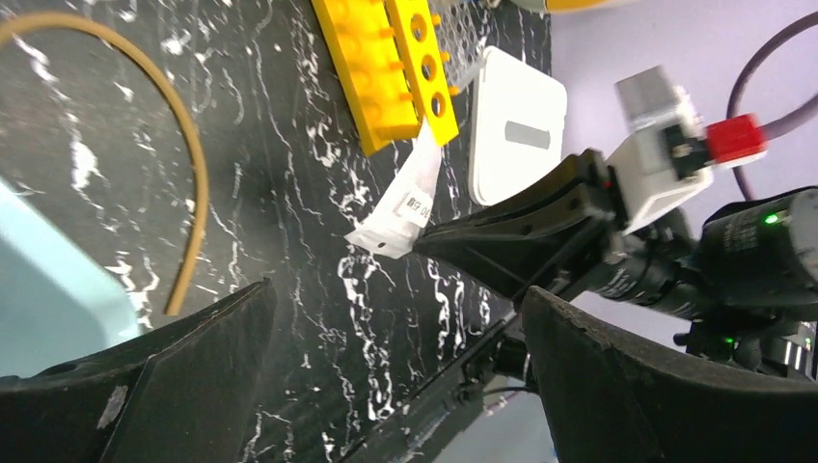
If you stuck a marker halfway between the white packet at [387, 231] and the amber rubber tube at [21, 24], which side of the marker would the amber rubber tube at [21, 24] be on, right or left?
left
If the amber rubber tube at [21, 24] were nudged away from the picture's centre line, which way would it travel, right or left?
left
